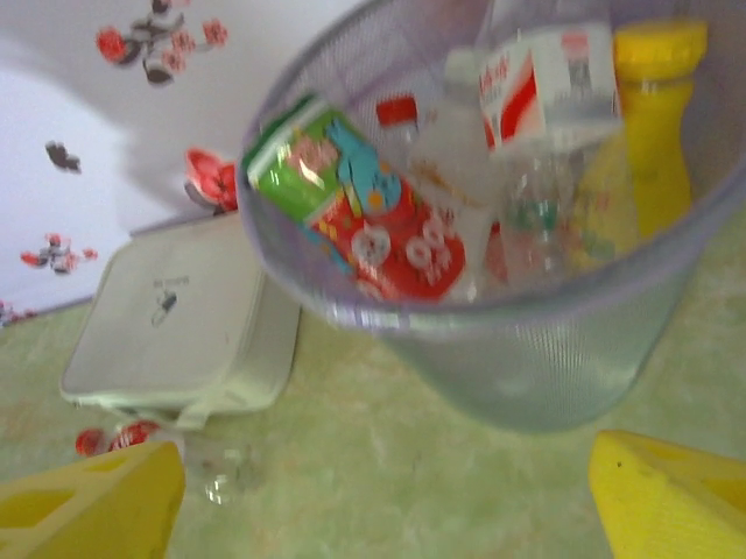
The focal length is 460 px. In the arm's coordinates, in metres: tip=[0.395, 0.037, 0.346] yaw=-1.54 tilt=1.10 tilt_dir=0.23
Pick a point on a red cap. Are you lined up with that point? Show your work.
Red cap: pixel (394, 111)
Spot straight below the gripper: below the image
Error right in the image ≈ -0.024 m
Error up in the image ≈ 0.275 m
Image right, in the arm's axes = (cos(yaw), sin(yaw)) = (cos(-1.54), sin(-1.54)) = (0.031, -1.000)
Image up, in the arm's axes = (-sin(yaw), cos(yaw)) = (1.000, 0.031)
Move = error right * image right + error up * image up = -0.024 * (0.031, -1.000) + 0.275 * (1.000, 0.031) = (0.274, 0.033) m
Goal = tip + move = (0.395, 0.037) + (0.274, 0.033) = (0.669, 0.070) m
Length of the move = sqrt(0.274^2 + 0.033^2) = 0.276 m
Lined up (within 0.02 m)? 0.276 >= 0.02, so no
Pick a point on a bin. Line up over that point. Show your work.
Bin: pixel (542, 360)
Spot straight below the gripper: below the image
Error right in the image ≈ 0.035 m
Error up in the image ≈ 0.083 m
Image right, in the arm's axes = (cos(yaw), sin(yaw)) = (cos(-1.54), sin(-1.54)) = (0.031, -1.000)
Image up, in the arm's axes = (-sin(yaw), cos(yaw)) = (1.000, 0.031)
Move = error right * image right + error up * image up = 0.035 * (0.031, -1.000) + 0.083 * (1.000, 0.031) = (0.084, -0.032) m
Goal = tip + move = (0.395, 0.037) + (0.084, -0.032) = (0.479, 0.005) m
Length of the move = sqrt(0.084^2 + (-0.032)^2) = 0.090 m
Lined up before moving (within 0.02 m)? 0.090 >= 0.02, so no
